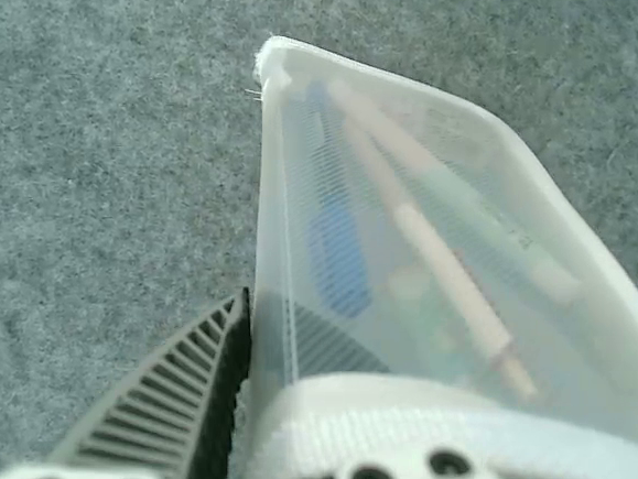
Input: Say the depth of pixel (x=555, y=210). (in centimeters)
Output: about 25 cm
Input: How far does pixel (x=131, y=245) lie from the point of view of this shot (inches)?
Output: about 9 in
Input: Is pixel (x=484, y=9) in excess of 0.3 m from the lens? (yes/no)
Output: no
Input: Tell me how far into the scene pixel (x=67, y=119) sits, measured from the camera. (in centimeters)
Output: about 22 cm
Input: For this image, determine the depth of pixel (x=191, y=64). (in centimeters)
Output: about 23 cm
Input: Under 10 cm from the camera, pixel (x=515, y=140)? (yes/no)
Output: no
